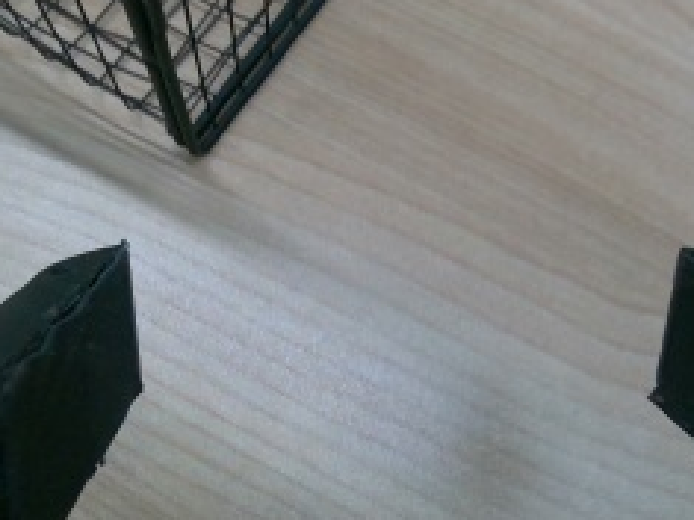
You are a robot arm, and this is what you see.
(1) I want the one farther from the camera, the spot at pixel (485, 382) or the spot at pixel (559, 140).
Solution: The spot at pixel (559, 140).
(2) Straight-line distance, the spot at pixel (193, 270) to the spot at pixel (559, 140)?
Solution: 99 millimeters.
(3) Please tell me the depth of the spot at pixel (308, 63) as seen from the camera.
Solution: 170 millimeters.
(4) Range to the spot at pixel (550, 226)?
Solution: 158 millimeters.
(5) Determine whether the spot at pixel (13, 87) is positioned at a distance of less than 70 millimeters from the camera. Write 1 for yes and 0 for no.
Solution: 0
